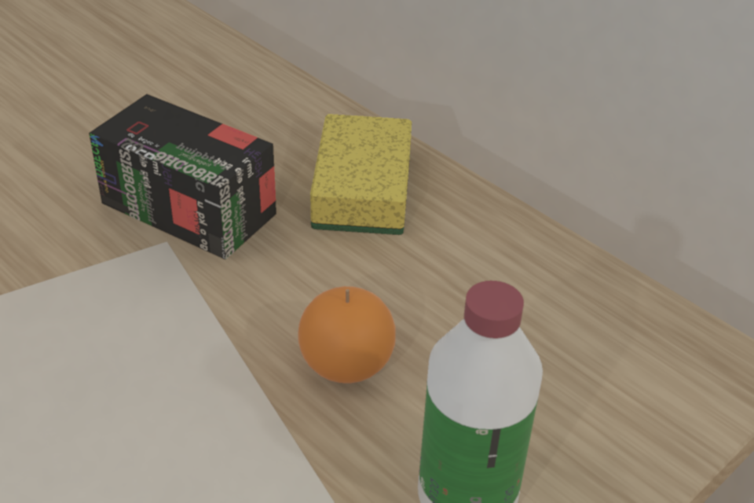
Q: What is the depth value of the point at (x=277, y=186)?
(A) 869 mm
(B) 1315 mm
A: A
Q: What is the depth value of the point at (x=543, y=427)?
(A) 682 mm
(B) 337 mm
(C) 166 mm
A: A
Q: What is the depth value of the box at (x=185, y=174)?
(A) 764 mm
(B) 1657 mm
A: A
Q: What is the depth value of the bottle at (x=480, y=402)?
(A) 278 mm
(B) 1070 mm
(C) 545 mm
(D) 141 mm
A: C
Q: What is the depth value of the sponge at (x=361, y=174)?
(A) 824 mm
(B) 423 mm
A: A
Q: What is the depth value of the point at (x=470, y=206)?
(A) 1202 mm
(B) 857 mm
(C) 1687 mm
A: B
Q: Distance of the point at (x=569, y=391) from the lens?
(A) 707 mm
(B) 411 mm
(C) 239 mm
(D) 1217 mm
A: A
